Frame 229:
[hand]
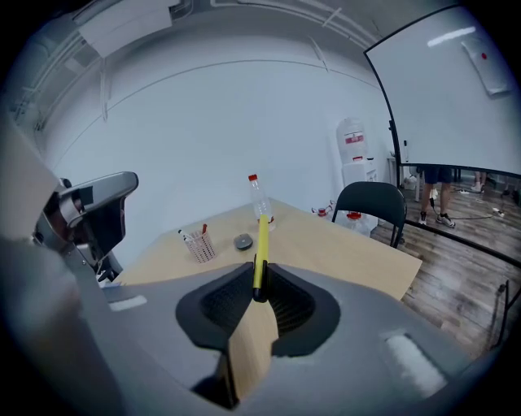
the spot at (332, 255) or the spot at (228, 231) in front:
the spot at (332, 255)
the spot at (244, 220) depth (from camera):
66.0 centimetres
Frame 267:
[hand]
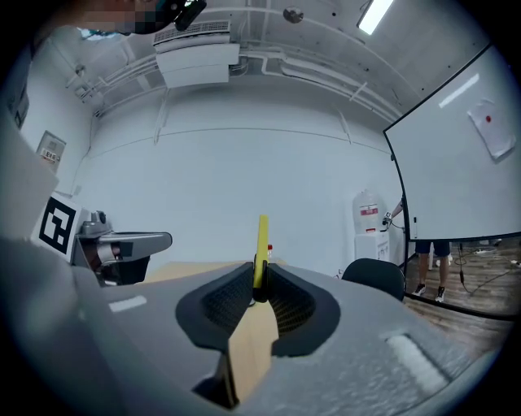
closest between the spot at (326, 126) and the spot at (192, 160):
the spot at (192, 160)
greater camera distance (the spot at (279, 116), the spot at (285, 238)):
the spot at (279, 116)
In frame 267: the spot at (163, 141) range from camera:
104.6 centimetres
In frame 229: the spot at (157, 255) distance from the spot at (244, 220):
49.6 centimetres
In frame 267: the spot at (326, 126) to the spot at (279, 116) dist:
63.4 centimetres
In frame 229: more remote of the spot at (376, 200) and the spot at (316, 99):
the spot at (316, 99)
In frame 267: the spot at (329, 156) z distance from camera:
126.8 centimetres
